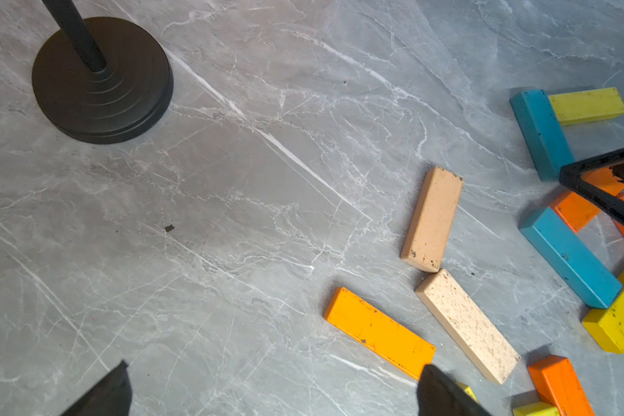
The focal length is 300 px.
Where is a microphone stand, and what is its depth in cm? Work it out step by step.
Location: (102, 80)
Edges: (37, 54), (146, 31)
Span in the image = √((146 - 37)² + (54 - 31)²) = 111 px
True span ≈ 9.3 cm
Distance from the camera = focal length × true span / span in the image = 300 × 9.3 / 111 = 25.1 cm
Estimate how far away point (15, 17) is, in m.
0.275
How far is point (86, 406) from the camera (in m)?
0.074
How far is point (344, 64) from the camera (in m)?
0.305
